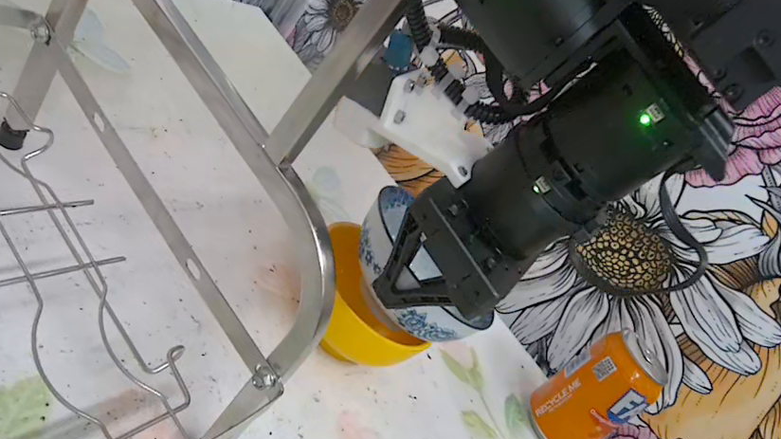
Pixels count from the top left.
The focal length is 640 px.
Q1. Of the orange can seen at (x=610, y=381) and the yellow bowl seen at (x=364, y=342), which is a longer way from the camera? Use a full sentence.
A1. Measured from the camera, the farther of the orange can seen at (x=610, y=381) and the yellow bowl seen at (x=364, y=342) is the orange can.

